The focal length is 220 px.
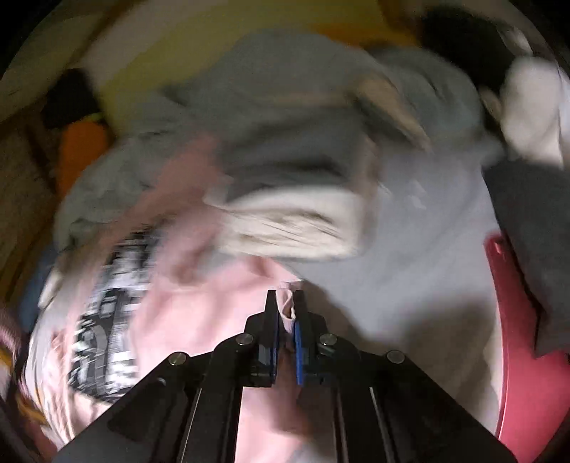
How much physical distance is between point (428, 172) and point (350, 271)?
14.9 centimetres

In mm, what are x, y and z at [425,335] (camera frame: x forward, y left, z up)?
(108, -89, -60)

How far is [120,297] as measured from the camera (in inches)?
9.89

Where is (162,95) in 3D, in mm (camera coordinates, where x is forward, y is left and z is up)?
(626, 484, 572)

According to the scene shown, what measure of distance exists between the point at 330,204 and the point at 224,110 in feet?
1.500

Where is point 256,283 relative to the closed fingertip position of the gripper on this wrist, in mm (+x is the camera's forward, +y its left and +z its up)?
(54, 25, 0)

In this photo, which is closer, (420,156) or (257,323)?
(257,323)

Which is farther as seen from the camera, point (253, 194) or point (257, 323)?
point (253, 194)

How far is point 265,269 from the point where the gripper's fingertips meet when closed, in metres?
0.075

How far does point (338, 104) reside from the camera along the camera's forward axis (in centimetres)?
32.1

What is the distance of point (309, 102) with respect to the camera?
34.9 cm

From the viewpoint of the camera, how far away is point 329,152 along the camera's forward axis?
0.156 metres

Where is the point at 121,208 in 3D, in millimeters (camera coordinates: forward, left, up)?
(528, 500, 97)

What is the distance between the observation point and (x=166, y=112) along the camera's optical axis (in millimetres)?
638

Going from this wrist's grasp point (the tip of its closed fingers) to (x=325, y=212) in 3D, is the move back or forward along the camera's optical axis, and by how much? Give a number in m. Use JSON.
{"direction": "forward", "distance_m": 0.044}

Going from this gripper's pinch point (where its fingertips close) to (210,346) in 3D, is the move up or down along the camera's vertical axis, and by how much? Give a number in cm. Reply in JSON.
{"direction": "down", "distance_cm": 4.8}

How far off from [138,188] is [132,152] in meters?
0.140

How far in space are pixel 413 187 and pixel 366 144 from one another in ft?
0.214

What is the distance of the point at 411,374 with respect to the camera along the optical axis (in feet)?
0.176

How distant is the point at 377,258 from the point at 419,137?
21.5 cm

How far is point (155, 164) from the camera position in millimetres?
434

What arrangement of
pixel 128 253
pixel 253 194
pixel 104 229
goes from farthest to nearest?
1. pixel 104 229
2. pixel 128 253
3. pixel 253 194

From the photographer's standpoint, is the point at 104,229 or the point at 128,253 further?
the point at 104,229

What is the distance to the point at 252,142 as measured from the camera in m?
0.189

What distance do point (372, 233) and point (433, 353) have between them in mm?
112

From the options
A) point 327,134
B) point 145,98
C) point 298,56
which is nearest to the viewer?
point 327,134

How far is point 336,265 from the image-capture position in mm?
176
